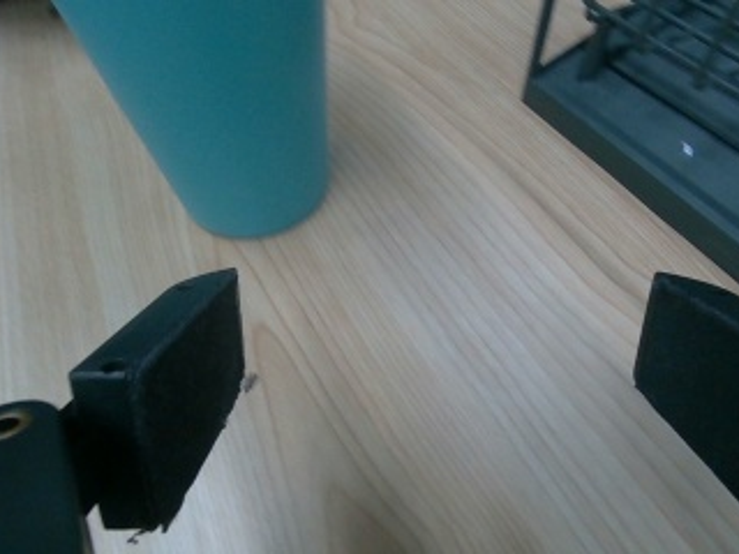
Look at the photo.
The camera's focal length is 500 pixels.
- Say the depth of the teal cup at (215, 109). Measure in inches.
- About 5.7 in from the camera.
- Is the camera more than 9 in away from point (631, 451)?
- No.
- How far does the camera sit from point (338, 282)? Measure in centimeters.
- Maybe 18.0 cm.
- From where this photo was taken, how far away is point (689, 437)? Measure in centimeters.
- 8.1 cm from the camera.
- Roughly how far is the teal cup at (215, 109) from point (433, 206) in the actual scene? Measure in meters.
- 0.091 m or so.
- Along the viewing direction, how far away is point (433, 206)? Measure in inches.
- Estimated at 7.9 in.
